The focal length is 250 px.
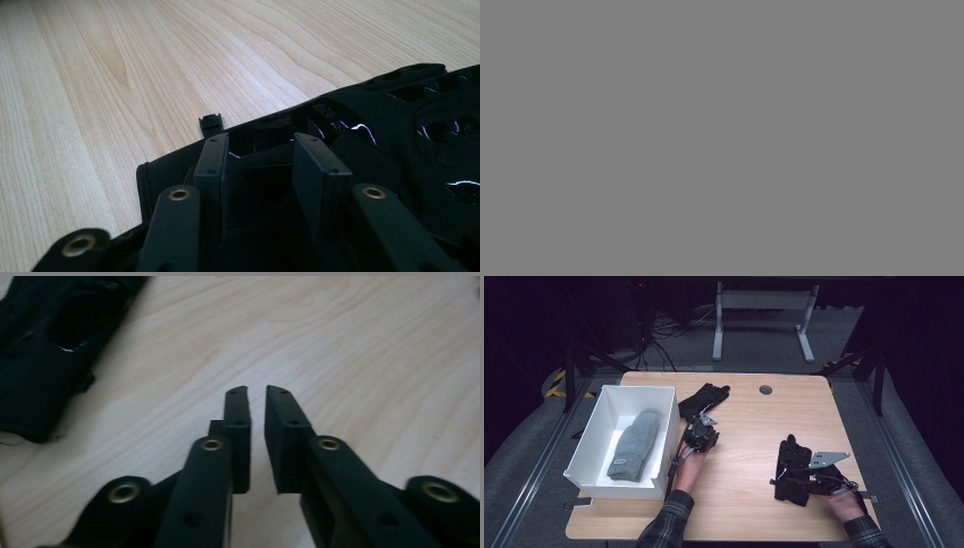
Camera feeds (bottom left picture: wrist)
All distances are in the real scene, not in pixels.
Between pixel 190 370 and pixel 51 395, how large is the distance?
74 millimetres

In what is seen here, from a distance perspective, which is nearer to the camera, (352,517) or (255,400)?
(352,517)

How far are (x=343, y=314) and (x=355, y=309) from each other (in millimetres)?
11

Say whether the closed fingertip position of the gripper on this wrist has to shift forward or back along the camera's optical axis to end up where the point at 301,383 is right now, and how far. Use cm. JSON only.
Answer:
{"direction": "forward", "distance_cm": 3.9}

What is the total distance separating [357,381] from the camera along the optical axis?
0.497 ft

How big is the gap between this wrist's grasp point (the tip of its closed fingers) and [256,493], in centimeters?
4.0

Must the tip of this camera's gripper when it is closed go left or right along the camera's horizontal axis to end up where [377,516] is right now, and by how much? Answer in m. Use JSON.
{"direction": "right", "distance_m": 0.018}

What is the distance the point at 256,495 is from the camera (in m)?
0.122

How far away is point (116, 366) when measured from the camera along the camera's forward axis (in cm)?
15.7

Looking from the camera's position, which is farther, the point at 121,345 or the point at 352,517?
the point at 121,345

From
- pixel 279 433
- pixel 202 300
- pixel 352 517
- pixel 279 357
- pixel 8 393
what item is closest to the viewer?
pixel 352 517

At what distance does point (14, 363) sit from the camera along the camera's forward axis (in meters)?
0.127

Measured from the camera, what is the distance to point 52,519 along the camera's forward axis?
117mm

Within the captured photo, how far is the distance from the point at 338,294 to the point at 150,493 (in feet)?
0.632

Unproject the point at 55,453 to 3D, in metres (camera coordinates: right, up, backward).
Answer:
(-0.099, -0.022, -0.131)

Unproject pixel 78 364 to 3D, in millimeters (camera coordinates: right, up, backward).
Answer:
(-90, 26, -135)

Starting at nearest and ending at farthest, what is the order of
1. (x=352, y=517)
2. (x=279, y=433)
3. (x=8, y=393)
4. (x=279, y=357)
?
(x=352, y=517)
(x=279, y=433)
(x=8, y=393)
(x=279, y=357)

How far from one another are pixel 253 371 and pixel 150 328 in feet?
0.262

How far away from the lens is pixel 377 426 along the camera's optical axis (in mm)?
138

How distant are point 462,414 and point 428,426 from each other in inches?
0.92

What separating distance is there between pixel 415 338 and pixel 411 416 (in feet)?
0.205

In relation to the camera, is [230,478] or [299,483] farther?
[299,483]

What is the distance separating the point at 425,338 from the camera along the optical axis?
16.7 cm

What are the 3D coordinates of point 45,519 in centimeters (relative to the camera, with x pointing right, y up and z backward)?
(-9.3, -5.1, -11.7)

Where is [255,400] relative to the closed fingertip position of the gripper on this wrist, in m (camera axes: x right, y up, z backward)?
(-0.001, 0.009, -0.034)

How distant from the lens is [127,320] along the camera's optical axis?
0.174 m

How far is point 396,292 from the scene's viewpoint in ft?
0.617
